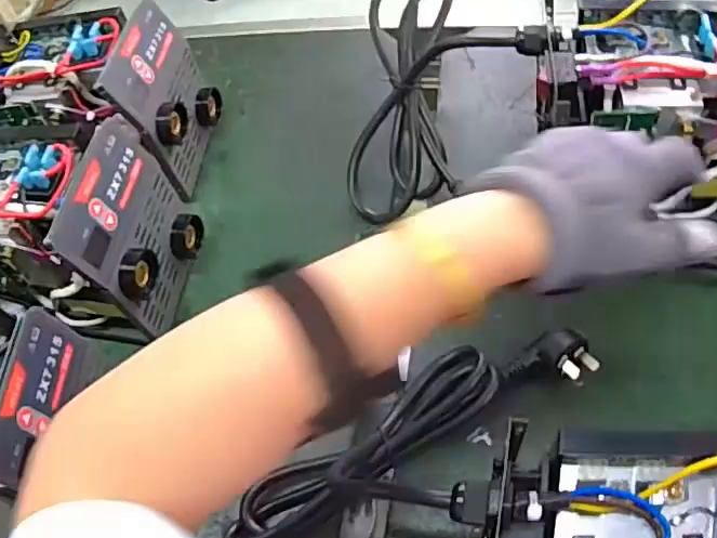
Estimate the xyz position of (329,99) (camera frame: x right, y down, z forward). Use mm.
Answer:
(-30, -171, 661)

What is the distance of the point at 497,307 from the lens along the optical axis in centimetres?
52.8

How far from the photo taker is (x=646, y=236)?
276mm

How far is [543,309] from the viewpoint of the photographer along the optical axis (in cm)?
49.1

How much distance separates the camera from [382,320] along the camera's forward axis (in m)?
0.258

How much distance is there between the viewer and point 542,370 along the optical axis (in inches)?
18.48

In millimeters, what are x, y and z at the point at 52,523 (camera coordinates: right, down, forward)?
(-110, 97, 213)

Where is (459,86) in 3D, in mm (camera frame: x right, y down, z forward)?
(102, -180, 639)

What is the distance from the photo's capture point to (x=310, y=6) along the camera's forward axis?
0.748 metres

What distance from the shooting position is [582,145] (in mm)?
296

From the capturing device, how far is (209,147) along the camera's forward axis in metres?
0.655

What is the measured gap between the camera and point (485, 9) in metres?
0.686
